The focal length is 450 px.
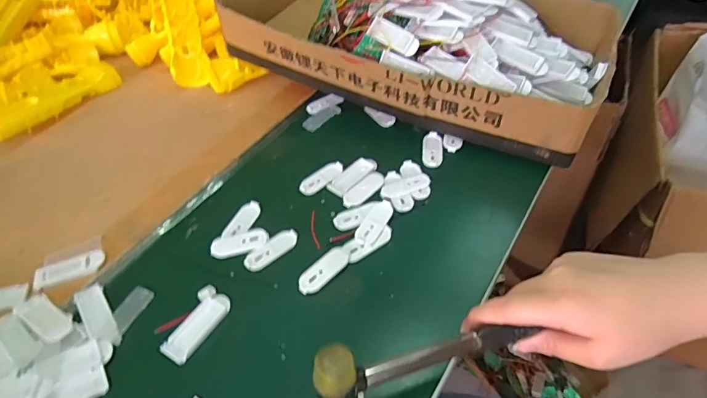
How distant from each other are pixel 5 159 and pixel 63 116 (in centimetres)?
8.2

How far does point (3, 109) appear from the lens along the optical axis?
0.515 metres

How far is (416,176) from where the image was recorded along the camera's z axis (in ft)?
1.453

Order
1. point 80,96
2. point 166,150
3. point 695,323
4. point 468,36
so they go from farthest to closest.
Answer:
1. point 80,96
2. point 166,150
3. point 468,36
4. point 695,323

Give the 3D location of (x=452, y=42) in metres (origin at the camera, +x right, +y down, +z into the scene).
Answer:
(0.096, -0.151, 0.435)

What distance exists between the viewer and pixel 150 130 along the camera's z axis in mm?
524

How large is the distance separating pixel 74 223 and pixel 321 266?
24.3 cm

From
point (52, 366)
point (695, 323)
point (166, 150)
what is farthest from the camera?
point (166, 150)

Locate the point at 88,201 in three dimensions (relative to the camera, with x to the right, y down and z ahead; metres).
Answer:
(-0.262, 0.003, 0.445)

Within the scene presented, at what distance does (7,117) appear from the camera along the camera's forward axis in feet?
1.650

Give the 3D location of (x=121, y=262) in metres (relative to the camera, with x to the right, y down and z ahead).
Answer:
(-0.202, 0.055, 0.391)

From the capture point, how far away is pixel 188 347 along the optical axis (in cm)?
33.5

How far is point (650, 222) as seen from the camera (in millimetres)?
800

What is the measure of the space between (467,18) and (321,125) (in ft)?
0.628

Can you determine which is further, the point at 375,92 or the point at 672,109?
the point at 672,109

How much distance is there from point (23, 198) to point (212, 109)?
215mm

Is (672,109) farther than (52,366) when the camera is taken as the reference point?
Yes

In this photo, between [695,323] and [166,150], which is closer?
[695,323]

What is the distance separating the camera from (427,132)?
0.489 m

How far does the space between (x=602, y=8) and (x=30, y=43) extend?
2.335 ft

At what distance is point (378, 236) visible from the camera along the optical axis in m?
0.397

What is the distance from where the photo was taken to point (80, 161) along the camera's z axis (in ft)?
1.612

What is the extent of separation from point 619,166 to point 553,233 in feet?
1.368
